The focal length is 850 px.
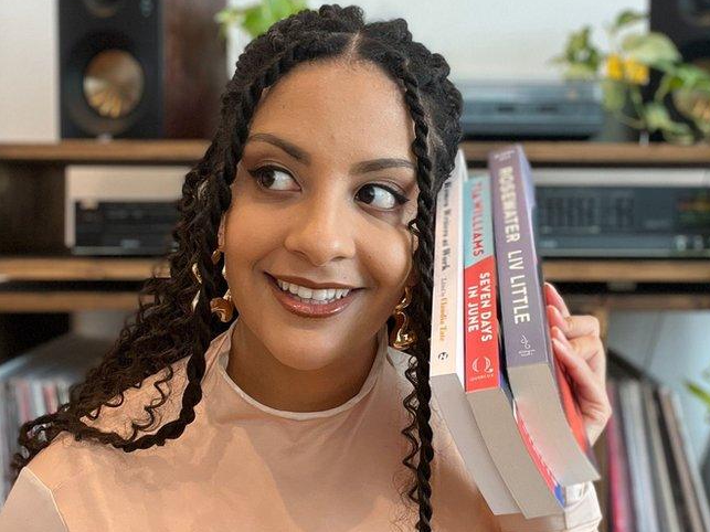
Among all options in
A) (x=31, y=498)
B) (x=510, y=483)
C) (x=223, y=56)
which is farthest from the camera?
(x=223, y=56)

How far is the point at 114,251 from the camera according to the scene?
51.6 inches

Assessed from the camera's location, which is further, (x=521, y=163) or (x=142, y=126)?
(x=142, y=126)

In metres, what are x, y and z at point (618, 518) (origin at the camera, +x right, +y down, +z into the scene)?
(0.40, 0.39, 1.29)

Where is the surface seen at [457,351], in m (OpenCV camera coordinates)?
(0.07, 0.05, 0.54)

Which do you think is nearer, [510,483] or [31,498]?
[510,483]

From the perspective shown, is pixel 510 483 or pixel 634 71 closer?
pixel 510 483

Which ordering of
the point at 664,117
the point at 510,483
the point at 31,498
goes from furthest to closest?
1. the point at 664,117
2. the point at 31,498
3. the point at 510,483

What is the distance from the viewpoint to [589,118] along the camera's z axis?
125cm

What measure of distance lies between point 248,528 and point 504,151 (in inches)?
15.5

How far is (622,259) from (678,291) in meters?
0.20

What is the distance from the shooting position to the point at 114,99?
1.37m

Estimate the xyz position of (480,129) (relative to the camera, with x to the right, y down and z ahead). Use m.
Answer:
(0.19, -0.20, 1.26)

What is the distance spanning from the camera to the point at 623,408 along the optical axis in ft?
4.24

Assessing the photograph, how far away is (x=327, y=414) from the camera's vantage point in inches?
28.2

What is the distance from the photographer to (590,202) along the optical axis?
1.26m

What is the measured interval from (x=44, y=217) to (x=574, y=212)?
0.96m

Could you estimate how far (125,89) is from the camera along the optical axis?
1.37 m

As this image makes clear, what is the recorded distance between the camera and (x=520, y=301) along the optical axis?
0.57 metres

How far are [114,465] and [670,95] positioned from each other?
100 centimetres

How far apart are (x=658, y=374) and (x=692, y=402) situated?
0.27ft

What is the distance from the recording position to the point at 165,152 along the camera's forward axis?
1.25 metres

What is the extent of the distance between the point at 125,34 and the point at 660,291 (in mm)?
919
